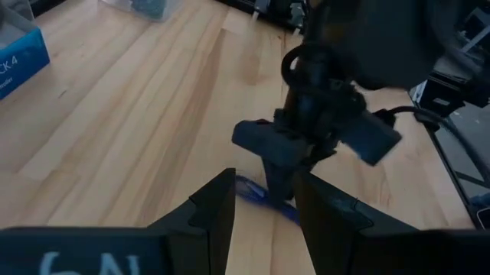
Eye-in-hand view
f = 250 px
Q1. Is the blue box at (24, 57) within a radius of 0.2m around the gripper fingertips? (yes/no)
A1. no

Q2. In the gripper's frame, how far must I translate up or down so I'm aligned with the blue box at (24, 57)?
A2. up by 0.048m

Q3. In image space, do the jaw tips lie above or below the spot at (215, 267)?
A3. above

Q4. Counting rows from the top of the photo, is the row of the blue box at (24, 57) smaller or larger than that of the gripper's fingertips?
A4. smaller

